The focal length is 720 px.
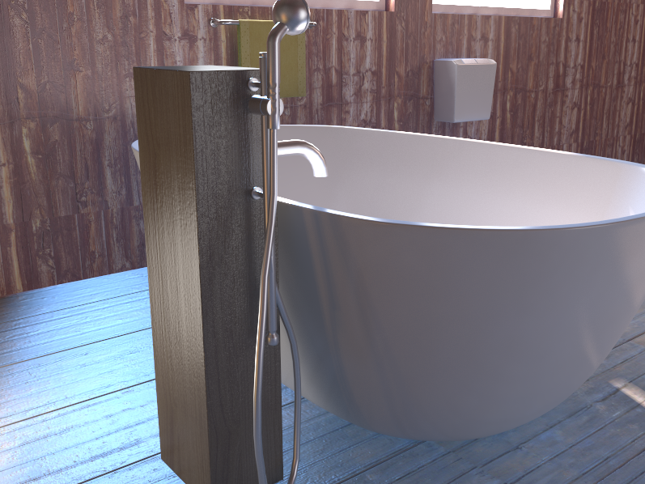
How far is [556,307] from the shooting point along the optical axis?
1.52 m

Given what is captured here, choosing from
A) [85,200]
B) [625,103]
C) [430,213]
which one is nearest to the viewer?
[430,213]

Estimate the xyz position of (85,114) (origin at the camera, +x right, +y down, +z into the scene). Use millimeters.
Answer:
(-989, -533, 3035)

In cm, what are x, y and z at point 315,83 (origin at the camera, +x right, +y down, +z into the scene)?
(-4, -82, 370)

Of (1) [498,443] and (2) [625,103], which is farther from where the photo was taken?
(2) [625,103]

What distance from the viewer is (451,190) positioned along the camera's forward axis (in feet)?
8.84

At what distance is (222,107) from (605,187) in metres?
1.34

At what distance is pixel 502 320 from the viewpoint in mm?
1516

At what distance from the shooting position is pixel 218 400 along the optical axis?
1559mm

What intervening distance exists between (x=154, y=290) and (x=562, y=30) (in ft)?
13.3

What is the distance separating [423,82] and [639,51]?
2.36 metres

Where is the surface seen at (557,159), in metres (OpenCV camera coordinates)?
(0.78, -0.27, 2.36)

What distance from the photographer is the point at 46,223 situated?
304 centimetres

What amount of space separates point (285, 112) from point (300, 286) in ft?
6.72

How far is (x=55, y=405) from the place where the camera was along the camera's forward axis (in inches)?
82.4

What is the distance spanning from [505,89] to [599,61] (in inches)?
42.1

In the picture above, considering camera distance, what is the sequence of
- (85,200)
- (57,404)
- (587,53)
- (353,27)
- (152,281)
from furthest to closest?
(587,53)
(353,27)
(85,200)
(57,404)
(152,281)

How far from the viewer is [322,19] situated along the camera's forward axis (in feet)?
11.9

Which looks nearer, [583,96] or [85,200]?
[85,200]

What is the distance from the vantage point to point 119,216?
322 cm

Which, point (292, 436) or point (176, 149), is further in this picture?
point (292, 436)

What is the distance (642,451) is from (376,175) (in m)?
1.51

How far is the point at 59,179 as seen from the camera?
3.03 meters
